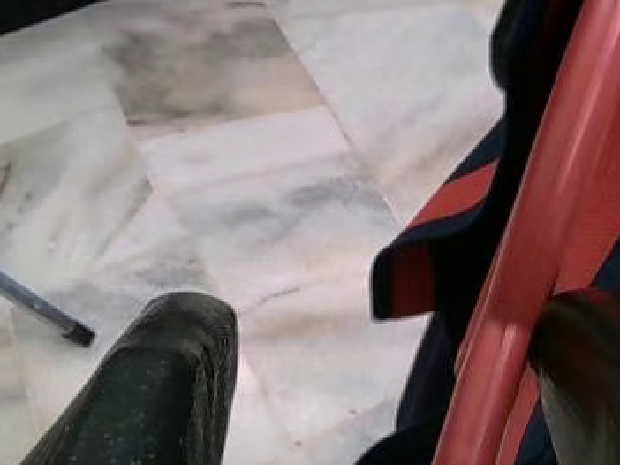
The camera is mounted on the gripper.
Quick one: depth of point (172, 101), in centimeters?

120.5 centimetres.

what is distance of point (578, 11) to the camera
Answer in centimeters.

10.8 centimetres.

checking depth order, point (99, 301) or point (253, 29) nearer the camera?

Point (99, 301).

I'd like the distance from the camera to point (401, 149). Answer in centimeters.

111.1 centimetres.

Estimate the camera's range to point (350, 193). Answer in centimeters.

106.3 centimetres.

